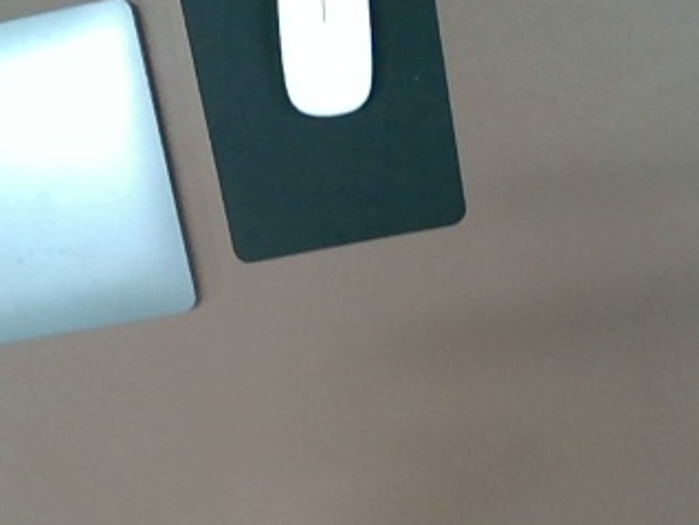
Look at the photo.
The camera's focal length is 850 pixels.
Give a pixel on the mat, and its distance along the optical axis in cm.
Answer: (x=344, y=168), 60 cm
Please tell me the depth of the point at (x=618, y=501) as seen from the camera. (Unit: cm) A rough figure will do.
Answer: about 64 cm
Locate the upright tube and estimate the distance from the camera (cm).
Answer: I'd need a view that shows the upright tube, and this one doesn't.
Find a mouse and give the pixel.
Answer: (x=324, y=23)
